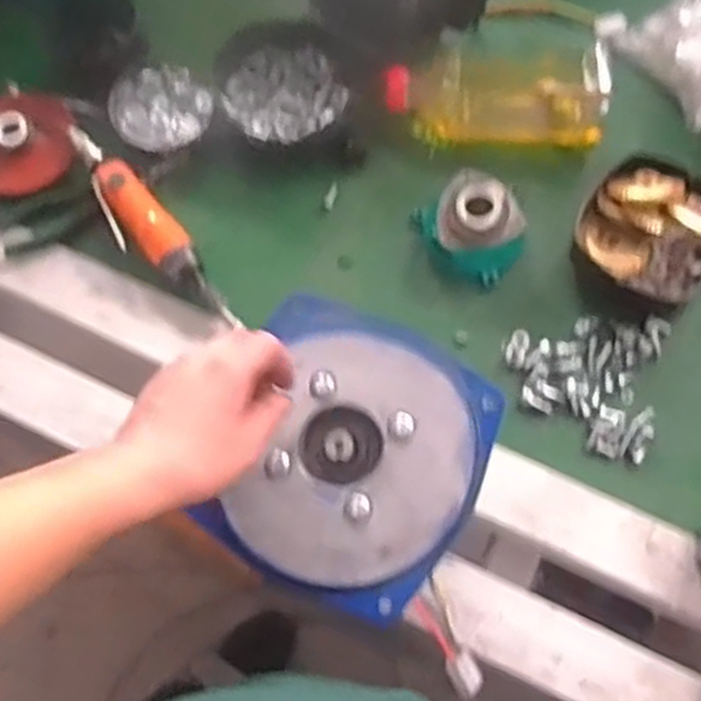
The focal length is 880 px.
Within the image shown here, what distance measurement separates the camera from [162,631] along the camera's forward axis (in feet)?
4.825

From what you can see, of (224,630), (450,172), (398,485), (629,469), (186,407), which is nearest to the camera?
(186,407)

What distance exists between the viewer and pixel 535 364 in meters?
0.798

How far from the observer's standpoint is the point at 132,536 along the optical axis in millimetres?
1478

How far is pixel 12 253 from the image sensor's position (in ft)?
2.836

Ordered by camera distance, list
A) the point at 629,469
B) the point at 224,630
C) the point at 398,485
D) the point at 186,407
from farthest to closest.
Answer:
the point at 224,630, the point at 629,469, the point at 398,485, the point at 186,407

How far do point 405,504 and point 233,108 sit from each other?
0.462 metres

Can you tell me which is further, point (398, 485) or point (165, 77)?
point (165, 77)

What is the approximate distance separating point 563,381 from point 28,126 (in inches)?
22.53

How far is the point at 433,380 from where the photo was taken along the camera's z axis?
641mm

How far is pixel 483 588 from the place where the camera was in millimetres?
750

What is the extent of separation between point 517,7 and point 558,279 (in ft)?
1.046

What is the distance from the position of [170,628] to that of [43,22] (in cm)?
96.9

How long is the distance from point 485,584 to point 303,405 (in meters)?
0.245

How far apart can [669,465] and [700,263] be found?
0.187 meters

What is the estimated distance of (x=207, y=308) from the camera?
2.724ft

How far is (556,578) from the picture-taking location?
4.198ft

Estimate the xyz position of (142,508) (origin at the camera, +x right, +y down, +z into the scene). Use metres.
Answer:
(-0.118, 0.089, 0.507)

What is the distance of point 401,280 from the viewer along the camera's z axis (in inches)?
33.61

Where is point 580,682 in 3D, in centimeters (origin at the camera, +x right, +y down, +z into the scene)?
(18.9, 27.3, 72.6)

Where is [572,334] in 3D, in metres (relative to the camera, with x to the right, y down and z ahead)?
(0.204, -0.014, 0.801)

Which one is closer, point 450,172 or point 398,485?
point 398,485

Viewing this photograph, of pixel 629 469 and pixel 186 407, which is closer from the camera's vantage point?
pixel 186 407
